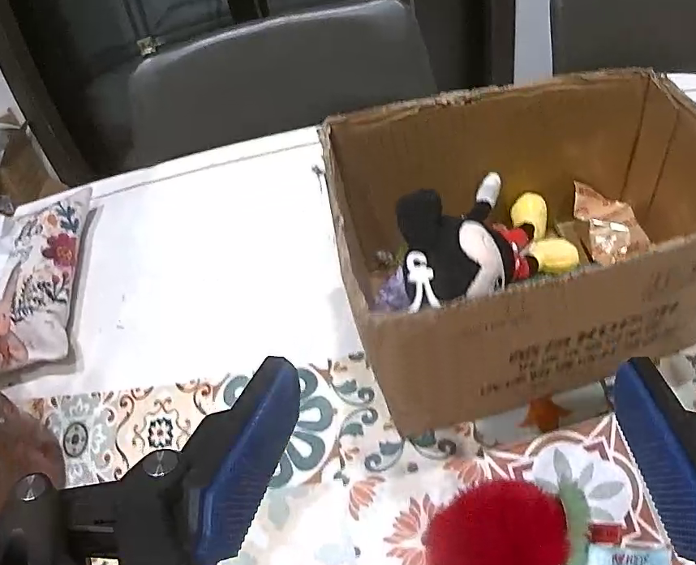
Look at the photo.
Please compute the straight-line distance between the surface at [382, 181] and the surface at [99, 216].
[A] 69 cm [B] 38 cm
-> [B]
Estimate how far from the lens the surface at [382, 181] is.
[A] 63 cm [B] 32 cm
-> [B]
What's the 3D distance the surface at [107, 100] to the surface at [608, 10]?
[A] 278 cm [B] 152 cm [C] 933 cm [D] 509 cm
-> [B]
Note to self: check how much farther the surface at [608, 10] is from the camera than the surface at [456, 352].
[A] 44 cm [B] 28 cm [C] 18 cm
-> [B]
